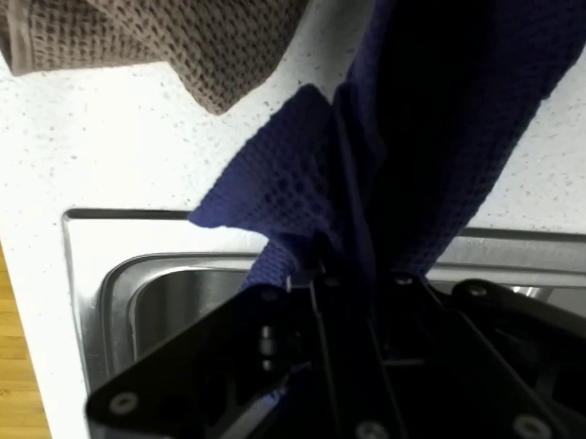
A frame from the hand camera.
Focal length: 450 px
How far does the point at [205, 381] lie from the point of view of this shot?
~9.5 cm
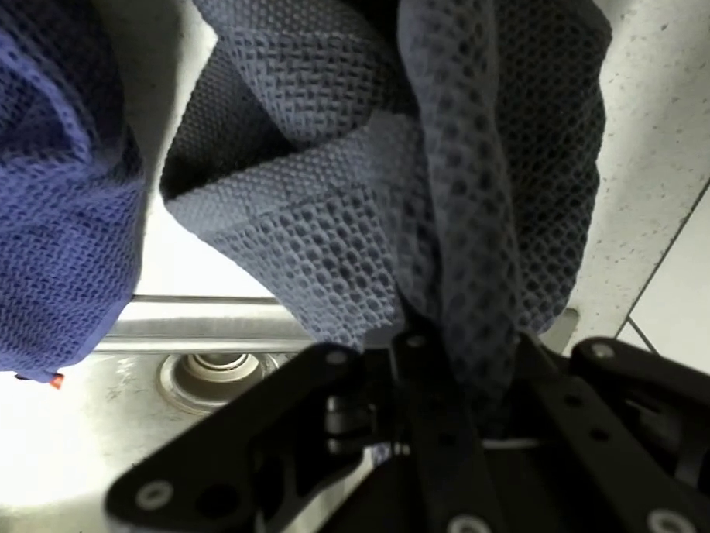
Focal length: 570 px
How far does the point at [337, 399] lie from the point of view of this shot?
~11.4 cm
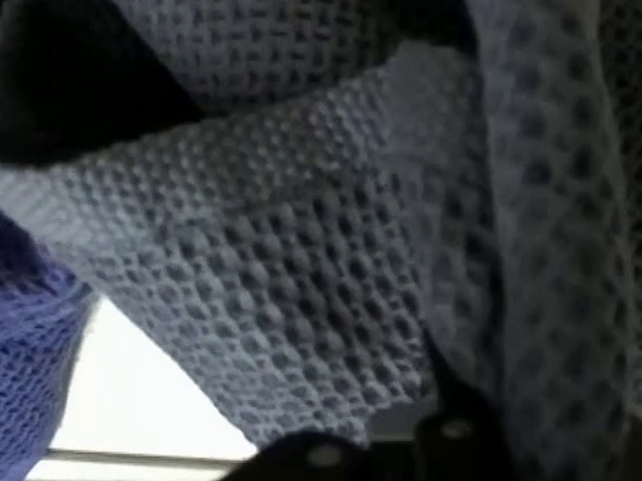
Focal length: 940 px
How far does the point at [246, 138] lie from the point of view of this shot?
~15.0 cm
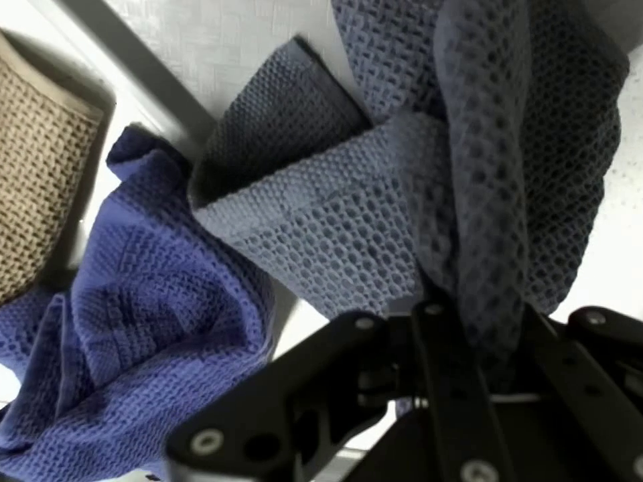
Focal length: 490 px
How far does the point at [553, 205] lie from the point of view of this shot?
~16.1 cm
